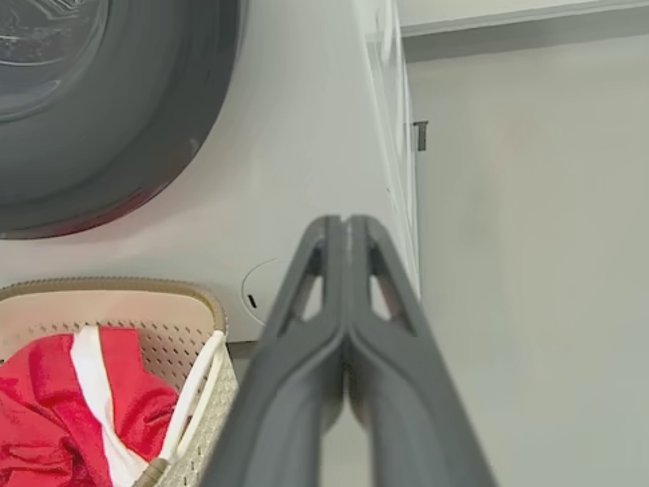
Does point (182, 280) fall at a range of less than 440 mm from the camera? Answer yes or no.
no

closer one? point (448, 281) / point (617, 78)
point (448, 281)

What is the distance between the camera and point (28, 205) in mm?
515

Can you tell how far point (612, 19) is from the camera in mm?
1123

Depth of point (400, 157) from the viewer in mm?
628

